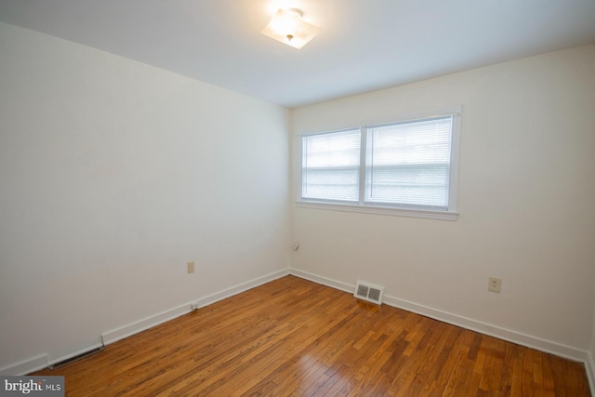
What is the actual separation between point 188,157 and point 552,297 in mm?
3296

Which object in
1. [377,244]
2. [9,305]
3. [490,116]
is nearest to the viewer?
[9,305]

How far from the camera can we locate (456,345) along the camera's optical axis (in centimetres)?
217

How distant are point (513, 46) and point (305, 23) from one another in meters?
1.53

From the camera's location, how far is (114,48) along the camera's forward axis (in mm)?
2029

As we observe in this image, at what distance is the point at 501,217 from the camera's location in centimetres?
225

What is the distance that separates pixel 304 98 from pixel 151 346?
2.88 meters

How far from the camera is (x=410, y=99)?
267 centimetres

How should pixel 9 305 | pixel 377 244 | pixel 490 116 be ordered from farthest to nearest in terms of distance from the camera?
pixel 377 244
pixel 490 116
pixel 9 305

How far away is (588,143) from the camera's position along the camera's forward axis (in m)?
1.92

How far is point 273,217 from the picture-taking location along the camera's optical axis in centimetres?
358

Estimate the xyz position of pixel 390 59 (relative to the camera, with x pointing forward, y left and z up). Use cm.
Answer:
(215, -75, 111)

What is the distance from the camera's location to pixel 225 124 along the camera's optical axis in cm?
293

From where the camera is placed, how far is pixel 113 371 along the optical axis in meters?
1.86

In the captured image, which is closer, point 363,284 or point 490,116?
point 490,116

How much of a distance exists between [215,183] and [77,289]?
143 centimetres

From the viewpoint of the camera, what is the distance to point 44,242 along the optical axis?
6.16 feet

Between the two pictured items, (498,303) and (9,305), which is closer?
(9,305)

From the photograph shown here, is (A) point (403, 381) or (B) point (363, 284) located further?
(B) point (363, 284)

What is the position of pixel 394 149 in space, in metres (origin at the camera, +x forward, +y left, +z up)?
(2.81, -1.02, 0.51)

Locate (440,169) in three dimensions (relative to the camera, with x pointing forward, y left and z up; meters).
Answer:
(2.53, -1.34, 0.27)

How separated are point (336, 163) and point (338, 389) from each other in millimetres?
2324

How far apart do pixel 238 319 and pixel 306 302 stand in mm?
750
